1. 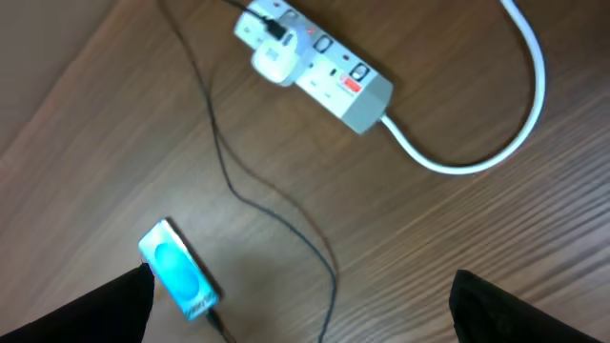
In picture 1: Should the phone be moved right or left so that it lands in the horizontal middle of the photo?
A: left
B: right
B: right
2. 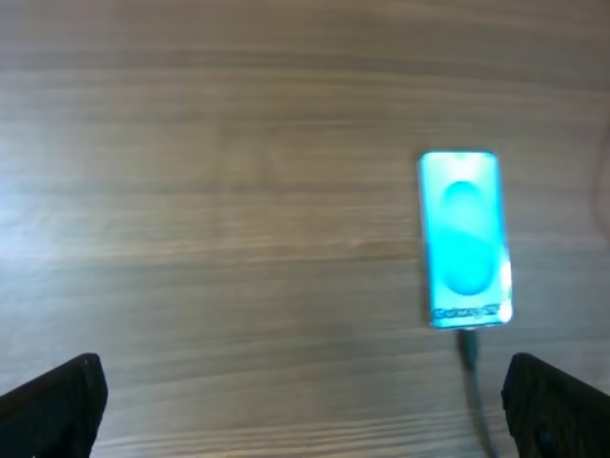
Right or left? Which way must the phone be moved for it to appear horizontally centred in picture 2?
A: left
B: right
A: left
